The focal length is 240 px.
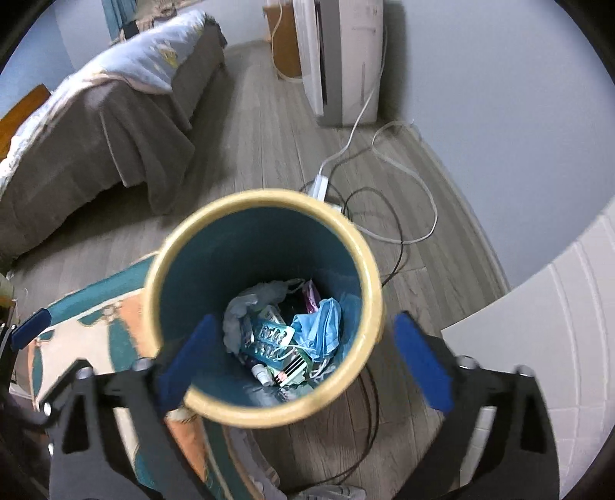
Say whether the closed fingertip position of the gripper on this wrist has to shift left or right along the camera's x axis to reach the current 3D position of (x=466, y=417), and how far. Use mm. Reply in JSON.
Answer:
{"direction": "right", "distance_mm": 44}

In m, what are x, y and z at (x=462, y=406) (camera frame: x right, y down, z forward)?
(0.046, 0.045, 0.046)

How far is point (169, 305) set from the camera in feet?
0.805

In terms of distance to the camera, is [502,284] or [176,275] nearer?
[176,275]

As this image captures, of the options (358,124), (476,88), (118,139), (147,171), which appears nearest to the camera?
(476,88)

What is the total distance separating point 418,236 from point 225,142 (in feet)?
2.453

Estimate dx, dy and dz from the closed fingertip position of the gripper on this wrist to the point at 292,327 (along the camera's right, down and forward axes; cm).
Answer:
(-1.9, 8.1, 22.7)

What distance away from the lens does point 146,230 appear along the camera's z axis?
0.627 meters

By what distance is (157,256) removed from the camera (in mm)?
247

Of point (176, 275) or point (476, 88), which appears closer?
point (176, 275)

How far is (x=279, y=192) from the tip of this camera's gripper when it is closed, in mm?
185

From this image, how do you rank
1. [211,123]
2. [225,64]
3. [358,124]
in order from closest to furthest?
[358,124] < [211,123] < [225,64]

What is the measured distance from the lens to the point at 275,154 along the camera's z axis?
0.727 m

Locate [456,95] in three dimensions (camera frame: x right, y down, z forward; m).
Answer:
(0.358, -0.367, 0.380)

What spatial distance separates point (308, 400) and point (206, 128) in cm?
108.3

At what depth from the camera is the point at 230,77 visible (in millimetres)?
1275

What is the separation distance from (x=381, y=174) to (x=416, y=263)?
29.3cm

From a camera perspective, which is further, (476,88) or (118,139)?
(118,139)

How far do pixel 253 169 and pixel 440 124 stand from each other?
570mm

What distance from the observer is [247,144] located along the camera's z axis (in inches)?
30.67

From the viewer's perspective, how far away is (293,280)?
16.33 inches

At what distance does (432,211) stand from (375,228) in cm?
18.0

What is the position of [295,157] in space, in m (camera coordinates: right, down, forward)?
(-0.028, -0.297, 0.710)

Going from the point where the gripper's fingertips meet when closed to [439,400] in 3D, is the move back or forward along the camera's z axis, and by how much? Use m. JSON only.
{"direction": "back", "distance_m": 0.069}

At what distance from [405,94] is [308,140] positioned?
0.379 metres

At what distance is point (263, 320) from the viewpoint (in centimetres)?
37.6

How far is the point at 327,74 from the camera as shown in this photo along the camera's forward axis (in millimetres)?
605
